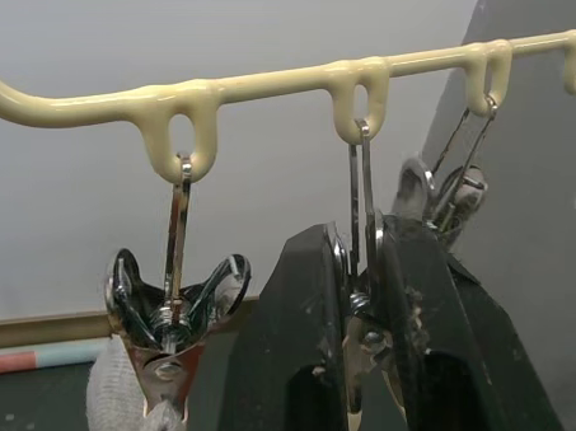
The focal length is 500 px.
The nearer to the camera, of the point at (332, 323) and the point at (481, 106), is the point at (332, 323).
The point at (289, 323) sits 72 millimeters from the camera.
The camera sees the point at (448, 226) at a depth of 140 millimeters.
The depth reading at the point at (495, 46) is 118 millimeters.
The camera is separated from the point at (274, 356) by 68 millimeters.
